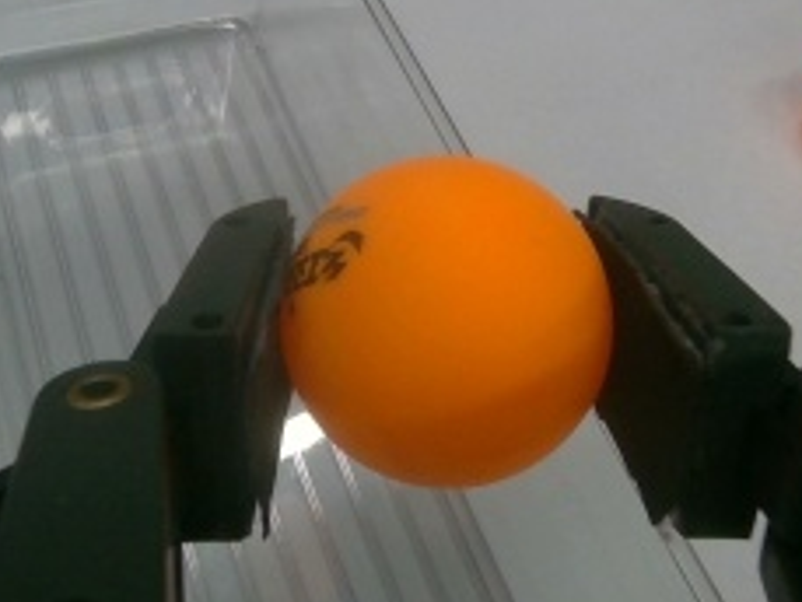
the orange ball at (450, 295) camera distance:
6.9 centimeters.
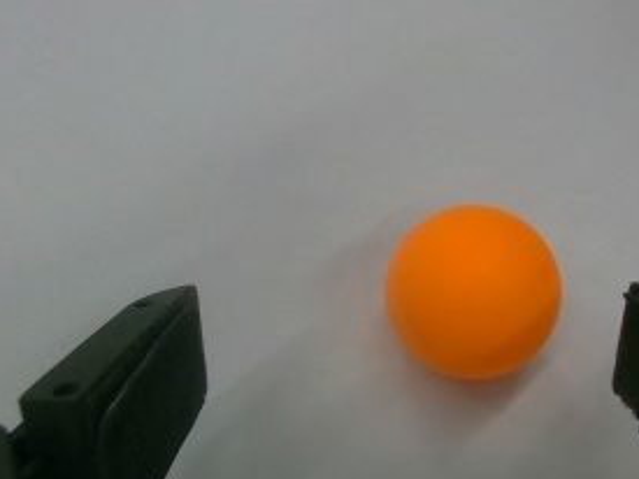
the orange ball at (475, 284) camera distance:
10.3 centimeters.
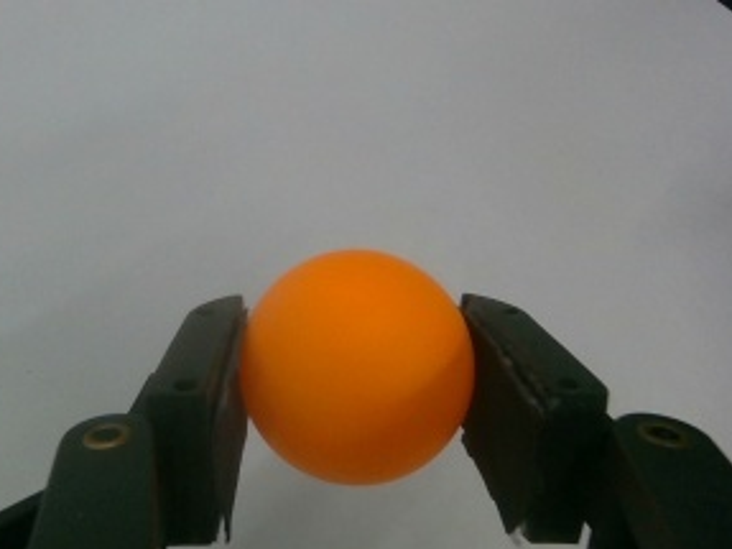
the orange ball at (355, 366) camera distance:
7.6 centimeters.
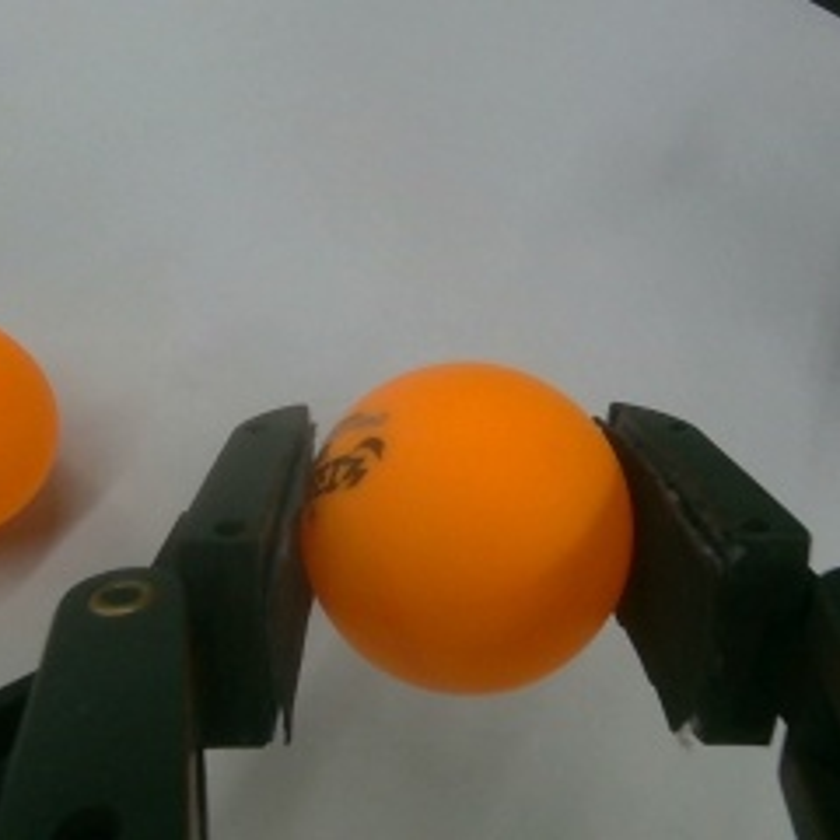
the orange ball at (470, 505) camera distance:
6.8 centimeters.
